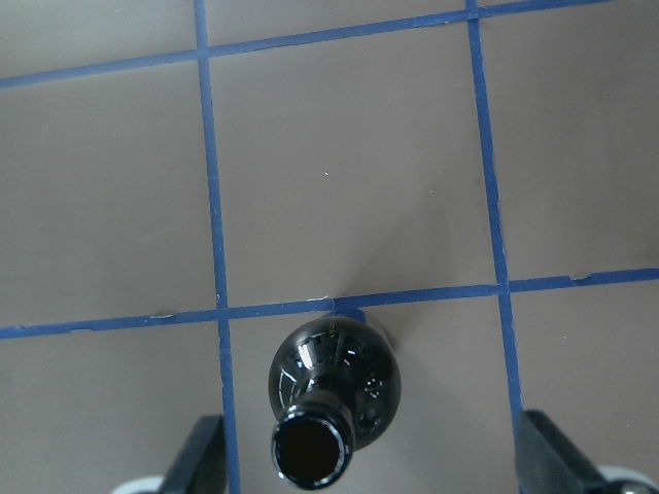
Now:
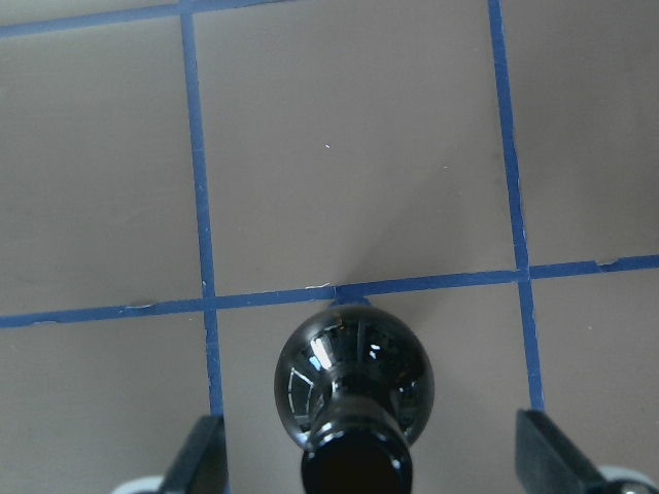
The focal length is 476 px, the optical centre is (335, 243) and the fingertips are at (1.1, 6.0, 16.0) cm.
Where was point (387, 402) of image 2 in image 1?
[351, 398]
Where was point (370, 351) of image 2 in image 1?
[346, 355]
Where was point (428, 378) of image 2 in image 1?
[395, 379]
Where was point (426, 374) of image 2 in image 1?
[394, 376]
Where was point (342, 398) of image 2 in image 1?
[312, 391]
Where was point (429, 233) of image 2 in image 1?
[418, 251]
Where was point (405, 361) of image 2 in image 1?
[375, 365]
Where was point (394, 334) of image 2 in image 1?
[367, 342]
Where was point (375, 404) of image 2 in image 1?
[337, 398]
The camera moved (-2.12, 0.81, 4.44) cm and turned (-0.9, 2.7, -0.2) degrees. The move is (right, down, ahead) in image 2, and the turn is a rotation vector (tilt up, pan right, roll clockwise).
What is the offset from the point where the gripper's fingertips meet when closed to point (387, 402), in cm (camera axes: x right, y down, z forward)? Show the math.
In image 1: (351, 398)
Lens distortion: small
With the camera's turn undone = (351, 398) rotated by (0.9, -2.7, 0.2) degrees = (328, 390)
Parallax in x = 328 − 387 = -59 px
Pixels from centre = 328 − 335 = -7 px
Depth = (focal length × move right − pixels from centre × move ahead) / parallax = (476 × (-2.12) − (-7) × 4.44) / (-59) = (-1009.12 − (-31.08)) / (-59) = -978.04 / (-59) = 16.6 cm
Right of the camera = (x − centre x) × depth / focal length = (387 − 335) × 16.6 / 476 = 1.8 cm
Down from the camera = (y − centre y) × depth / focal length = (402 − 243) × 16.6 / 476 = 5.5 cm
Offset = (right, down, depth) − fingertips = (1.8, 5.5, 16.6) − (1.1, 6.0, 16.0) = (0.7, -0.5, 0.6) cm
Would the fingertips close on that exact spot? maybe
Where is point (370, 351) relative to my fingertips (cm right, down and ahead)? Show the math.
In image 1: (346, 355)
Lens distortion: small
With the camera's turn undone = (346, 355) rotated by (0.9, -2.7, 0.2) degrees = (323, 347)
Parallax in x = 323 − 370 = -47 px
Pixels from centre = 323 − 335 = -12 px
Depth = (focal length × move right − pixels from centre × move ahead) / parallax = (476 × (-2.12) − (-12) × 4.44) / (-47) = (-1009.12 − (-53.28)) / (-47) = -955.84 / (-47) = 20.3 cm
Right of the camera = (x − centre x) × depth / focal length = (370 − 335) × 20.3 / 476 = 1.5 cm
Down from the camera = (y − centre y) × depth / focal length = (351 − 243) × 20.3 / 476 = 4.6 cm
Offset = (right, down, depth) − fingertips = (1.5, 4.6, 20.3) − (1.1, 6.0, 16.0) = (0.4, -1.4, 4.3) cm
Would the fingertips close on that exact spot? no
